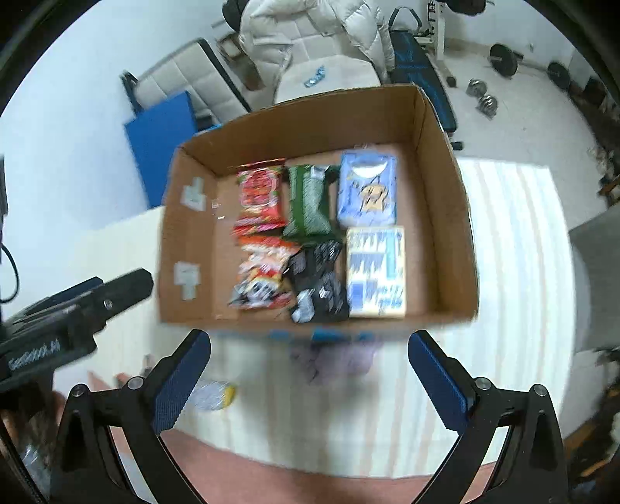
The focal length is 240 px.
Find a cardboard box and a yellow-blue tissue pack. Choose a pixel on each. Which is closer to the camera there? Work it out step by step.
Cardboard box: pixel (446, 217), depth ≈ 21.5 cm
Yellow-blue tissue pack: pixel (376, 271), depth ≈ 24.0 cm
Comparison: 21.5 < 24.0
Closer to the camera: cardboard box
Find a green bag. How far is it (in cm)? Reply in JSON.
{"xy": [308, 206], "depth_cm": 28.3}
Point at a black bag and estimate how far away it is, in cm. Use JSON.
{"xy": [322, 287], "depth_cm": 26.1}
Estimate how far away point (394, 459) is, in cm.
23.8
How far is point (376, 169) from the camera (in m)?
0.274
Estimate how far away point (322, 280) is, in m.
0.265
